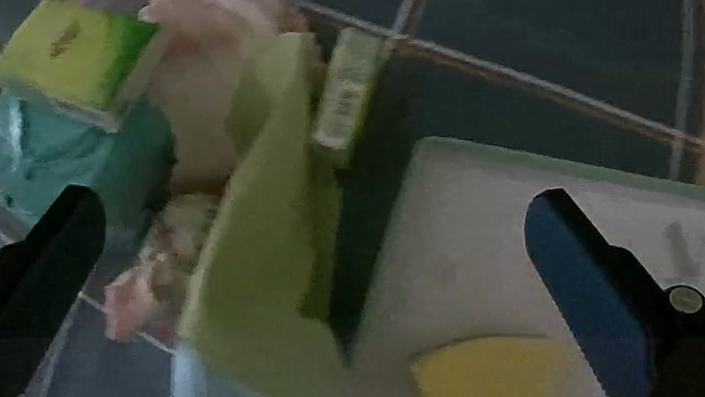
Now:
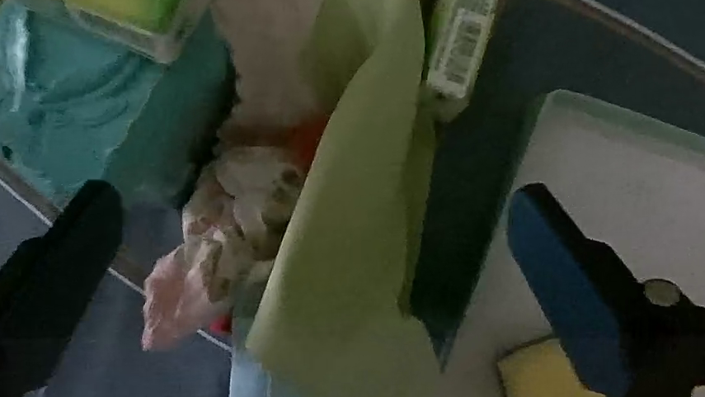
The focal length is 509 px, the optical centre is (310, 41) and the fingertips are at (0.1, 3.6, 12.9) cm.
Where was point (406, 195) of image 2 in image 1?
[308, 225]
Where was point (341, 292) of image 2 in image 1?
[249, 295]
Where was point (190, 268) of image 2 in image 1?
[140, 278]
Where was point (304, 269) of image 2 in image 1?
[220, 279]
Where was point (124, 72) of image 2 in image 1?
[89, 140]
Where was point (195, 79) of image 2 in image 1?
[141, 144]
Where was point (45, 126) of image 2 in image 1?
[36, 180]
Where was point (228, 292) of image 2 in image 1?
[167, 295]
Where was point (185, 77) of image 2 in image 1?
[133, 143]
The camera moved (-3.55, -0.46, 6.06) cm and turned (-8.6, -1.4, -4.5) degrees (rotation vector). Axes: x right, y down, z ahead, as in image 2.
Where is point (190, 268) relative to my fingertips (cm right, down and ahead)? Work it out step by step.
Same point in image 1: (140, 278)
Lens distortion: too large to triangulate
Depth ≈ 14.0 cm
Right of the camera ≈ -3.6 cm
Down from the camera ≈ 6.9 cm
From the fingertips = (right, down, depth) - fingertips = (-3.6, 6.9, 14.0) - (0.1, 3.6, 12.9) = (-3.7, 3.3, 1.1) cm
Between the fingers? no
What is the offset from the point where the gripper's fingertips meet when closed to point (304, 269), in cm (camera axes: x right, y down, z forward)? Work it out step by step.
Same point in image 1: (220, 279)
Lens distortion: too large to triangulate
Depth ≈ 13.5 cm
Right of the camera ≈ -0.2 cm
Down from the camera ≈ 6.5 cm
From the fingertips = (right, down, depth) - fingertips = (-0.2, 6.5, 13.5) - (0.1, 3.6, 12.9) = (-0.3, 2.9, 0.6) cm
Between the fingers? no
